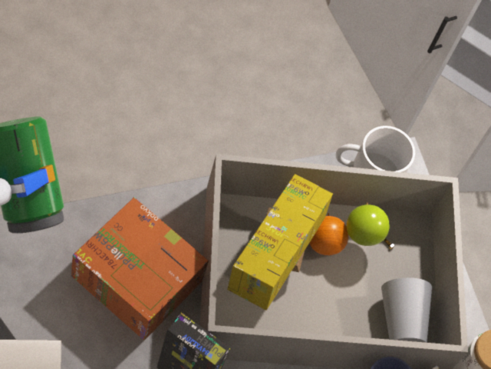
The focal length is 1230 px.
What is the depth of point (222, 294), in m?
1.989
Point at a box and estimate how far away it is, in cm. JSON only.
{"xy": [191, 347], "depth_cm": 176.5}
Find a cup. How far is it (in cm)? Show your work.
Position in the image: (407, 308)
Opposite edges: (402, 339), (407, 277)
Span in the image = sqrt((407 - 402)^2 + (339 - 277)^2) = 62 px
Real span: about 10.0 cm
Depth = focal length * real span / span in the image = 1230 * 10.0 / 62 = 198.4 cm
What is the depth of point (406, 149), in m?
2.090
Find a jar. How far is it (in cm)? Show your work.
Position in the image: (24, 160)
Opposite edges: (15, 120), (37, 230)
Span in the image = sqrt((37 - 15)^2 + (230 - 120)^2) = 112 px
Real span: about 15.3 cm
Depth = focal length * real span / span in the image = 1230 * 15.3 / 112 = 168.0 cm
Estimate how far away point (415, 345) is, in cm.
187.2
